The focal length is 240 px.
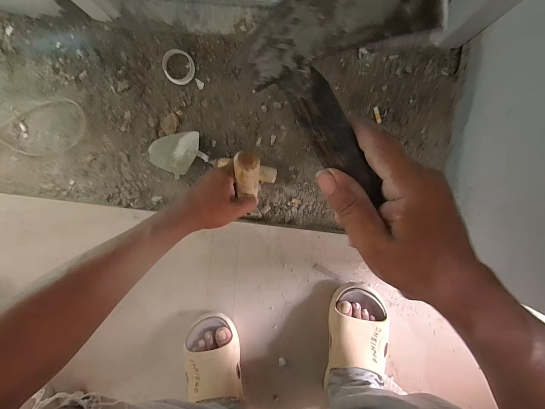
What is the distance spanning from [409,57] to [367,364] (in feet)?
1.852

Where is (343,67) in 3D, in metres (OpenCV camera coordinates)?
(0.139, -0.269, 0.468)

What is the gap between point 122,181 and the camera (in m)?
0.517

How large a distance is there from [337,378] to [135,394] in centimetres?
43.6

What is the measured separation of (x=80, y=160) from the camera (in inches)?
20.18

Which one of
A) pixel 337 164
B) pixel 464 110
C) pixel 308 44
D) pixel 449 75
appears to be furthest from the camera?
pixel 449 75

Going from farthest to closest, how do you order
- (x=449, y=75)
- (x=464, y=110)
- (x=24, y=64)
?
(x=24, y=64)
(x=449, y=75)
(x=464, y=110)

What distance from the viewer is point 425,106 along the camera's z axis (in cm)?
45.9

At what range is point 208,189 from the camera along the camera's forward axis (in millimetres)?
308

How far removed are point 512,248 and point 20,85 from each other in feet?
3.037

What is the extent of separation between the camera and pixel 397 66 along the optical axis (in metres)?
0.456

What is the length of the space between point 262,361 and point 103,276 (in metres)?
0.394

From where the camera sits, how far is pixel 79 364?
52.1 cm

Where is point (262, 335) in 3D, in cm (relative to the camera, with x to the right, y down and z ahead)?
(-2.0, 27.0, 49.1)

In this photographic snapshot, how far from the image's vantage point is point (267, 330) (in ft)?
1.608

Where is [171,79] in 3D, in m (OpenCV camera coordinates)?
(-0.208, -0.259, 0.492)

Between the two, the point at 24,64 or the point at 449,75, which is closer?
the point at 449,75

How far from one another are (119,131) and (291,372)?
0.626 meters

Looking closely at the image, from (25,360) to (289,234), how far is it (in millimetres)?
369

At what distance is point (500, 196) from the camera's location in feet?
1.109

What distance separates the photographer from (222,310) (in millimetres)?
489

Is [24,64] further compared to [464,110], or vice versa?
[24,64]
